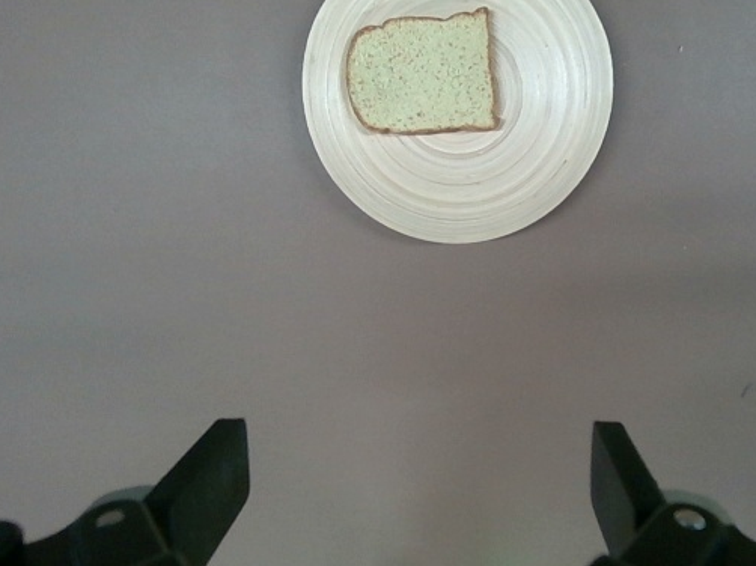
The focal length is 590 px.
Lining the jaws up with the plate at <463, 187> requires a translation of 16 millimeters right and 73 millimeters up.
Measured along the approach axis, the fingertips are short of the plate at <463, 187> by 442 millimeters.
